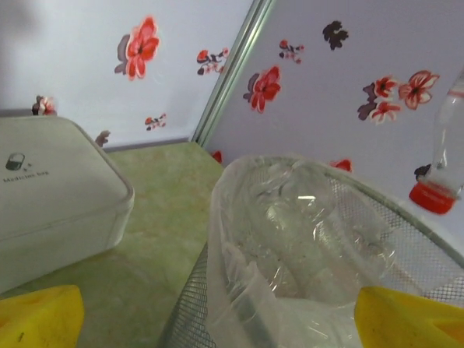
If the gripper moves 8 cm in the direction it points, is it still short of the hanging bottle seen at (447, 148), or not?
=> Yep
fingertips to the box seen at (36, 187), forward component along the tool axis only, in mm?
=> About 257 mm
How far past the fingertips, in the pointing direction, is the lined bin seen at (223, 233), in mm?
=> About 54 mm
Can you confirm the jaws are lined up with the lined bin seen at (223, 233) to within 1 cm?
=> Nope
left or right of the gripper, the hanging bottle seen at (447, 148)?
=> Right
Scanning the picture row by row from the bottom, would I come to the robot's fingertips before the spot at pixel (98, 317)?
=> Nope
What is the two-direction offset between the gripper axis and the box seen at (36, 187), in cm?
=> 22.9 cm to the left, then 11.3 cm down
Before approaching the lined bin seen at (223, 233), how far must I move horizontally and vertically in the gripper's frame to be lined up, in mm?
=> 2 mm to the right, then 23 mm down
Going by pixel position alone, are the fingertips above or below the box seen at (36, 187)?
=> Below
